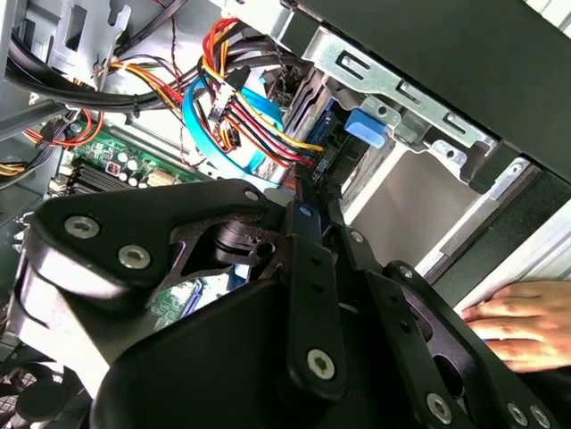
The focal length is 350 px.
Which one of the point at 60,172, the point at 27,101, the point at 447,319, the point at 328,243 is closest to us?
the point at 447,319

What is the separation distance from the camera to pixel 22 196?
1.048 feet

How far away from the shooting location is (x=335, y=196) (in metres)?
0.151

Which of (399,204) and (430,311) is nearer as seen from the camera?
(430,311)

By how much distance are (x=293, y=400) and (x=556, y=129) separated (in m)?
0.135

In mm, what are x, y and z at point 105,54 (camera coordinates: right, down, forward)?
(-114, -100, 223)

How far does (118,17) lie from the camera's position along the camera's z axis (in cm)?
21.3

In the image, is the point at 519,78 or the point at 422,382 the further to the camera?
the point at 519,78

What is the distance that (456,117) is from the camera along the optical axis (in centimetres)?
13.1

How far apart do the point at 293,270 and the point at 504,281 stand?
38.6 cm

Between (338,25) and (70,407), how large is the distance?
1.258ft

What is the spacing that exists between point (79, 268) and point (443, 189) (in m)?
0.186

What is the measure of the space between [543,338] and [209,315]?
0.408 metres

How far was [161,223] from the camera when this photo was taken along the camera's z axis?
0.083m

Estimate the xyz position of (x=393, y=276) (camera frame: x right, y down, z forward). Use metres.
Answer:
(0.036, 0.021, 0.117)

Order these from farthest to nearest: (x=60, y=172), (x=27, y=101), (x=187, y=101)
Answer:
(x=60, y=172) > (x=27, y=101) > (x=187, y=101)

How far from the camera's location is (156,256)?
7.4 cm

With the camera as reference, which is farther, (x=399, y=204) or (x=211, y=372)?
(x=399, y=204)

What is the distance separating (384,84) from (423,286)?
0.071m

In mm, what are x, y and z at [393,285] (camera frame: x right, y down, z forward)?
(31, 21, 100)

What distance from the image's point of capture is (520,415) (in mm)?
77

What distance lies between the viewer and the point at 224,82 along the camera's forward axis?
0.135 meters

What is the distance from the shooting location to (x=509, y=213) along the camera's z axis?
145mm
